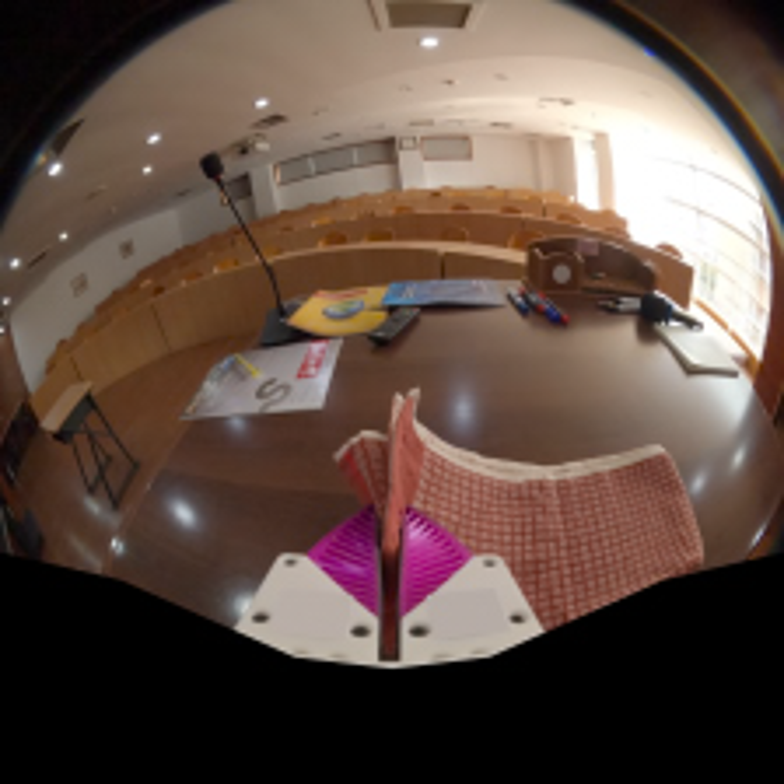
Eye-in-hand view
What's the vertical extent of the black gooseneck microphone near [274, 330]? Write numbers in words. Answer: sixteen inches
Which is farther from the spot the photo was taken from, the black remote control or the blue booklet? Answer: the blue booklet
